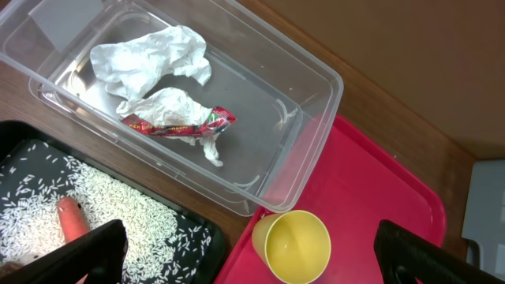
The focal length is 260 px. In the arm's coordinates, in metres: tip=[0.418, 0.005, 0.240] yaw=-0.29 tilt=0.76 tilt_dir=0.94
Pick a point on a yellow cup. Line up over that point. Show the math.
Yellow cup: pixel (292, 243)
Where the gripper would land: (192, 215)
Gap right in the image ≈ 0.121 m
Gap up in the image ≈ -0.033 m
Image right, in the arm's axes = (cos(yaw), sin(yaw)) = (cos(-0.29), sin(-0.29)) = (0.958, -0.286)
Image up, in the arm's axes = (-sin(yaw), cos(yaw)) = (0.286, 0.958)
Move = gap right * image right + gap up * image up = 0.121 * (0.958, -0.286) + (-0.033) * (0.286, 0.958) = (0.106, -0.066) m
Target = tip + move = (0.418, 0.005) + (0.106, -0.066) = (0.524, -0.061) m
Length of the move = sqrt(0.106^2 + (-0.066)^2) = 0.125 m
Lined up before the move (within 0.02 m)? 0.125 >= 0.02, so no
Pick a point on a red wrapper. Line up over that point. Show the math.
Red wrapper: pixel (219, 119)
Where the gripper would land: (192, 215)
Gap right in the image ≈ 0.020 m
Gap up in the image ≈ 0.111 m
Image right, in the arm's axes = (cos(yaw), sin(yaw)) = (cos(-0.29), sin(-0.29)) = (0.958, -0.286)
Image up, in the arm's axes = (-sin(yaw), cos(yaw)) = (0.286, 0.958)
Move = gap right * image right + gap up * image up = 0.020 * (0.958, -0.286) + 0.111 * (0.286, 0.958) = (0.051, 0.101) m
Target = tip + move = (0.418, 0.005) + (0.051, 0.101) = (0.469, 0.106) m
Length of the move = sqrt(0.051^2 + 0.101^2) = 0.113 m
Lined up before the move (within 0.02 m)? 0.113 >= 0.02, so no
